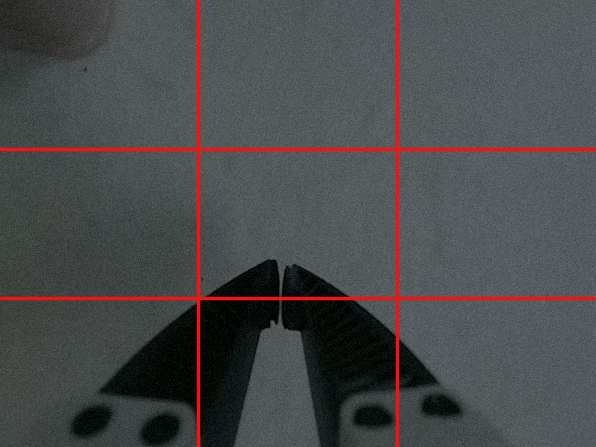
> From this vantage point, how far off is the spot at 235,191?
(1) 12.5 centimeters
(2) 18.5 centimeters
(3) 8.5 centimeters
(2)
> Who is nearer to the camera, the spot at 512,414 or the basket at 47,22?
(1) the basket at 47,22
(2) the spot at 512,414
(1)
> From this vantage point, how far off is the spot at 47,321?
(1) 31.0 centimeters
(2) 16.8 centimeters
(2)
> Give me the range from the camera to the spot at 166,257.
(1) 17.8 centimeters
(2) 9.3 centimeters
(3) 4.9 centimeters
(1)
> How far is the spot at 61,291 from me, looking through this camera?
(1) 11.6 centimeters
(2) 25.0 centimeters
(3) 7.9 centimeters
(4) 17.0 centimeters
(4)
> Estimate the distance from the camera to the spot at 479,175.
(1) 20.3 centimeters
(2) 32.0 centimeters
(1)
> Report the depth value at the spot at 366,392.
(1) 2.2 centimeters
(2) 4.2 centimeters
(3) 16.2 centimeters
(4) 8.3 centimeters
(4)
